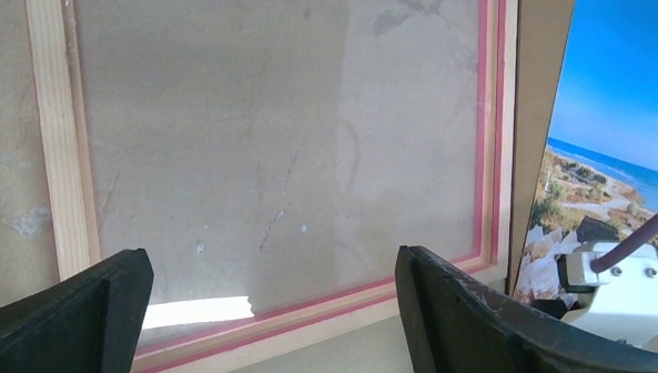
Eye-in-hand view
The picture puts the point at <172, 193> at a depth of 262 mm.
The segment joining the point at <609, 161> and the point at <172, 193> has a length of 453 mm.
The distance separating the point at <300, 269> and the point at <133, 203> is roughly 118 mm.
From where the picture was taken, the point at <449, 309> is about 110 mm away.
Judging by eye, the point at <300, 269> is 317 mm from the camera.
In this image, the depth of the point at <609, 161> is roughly 510 mm.
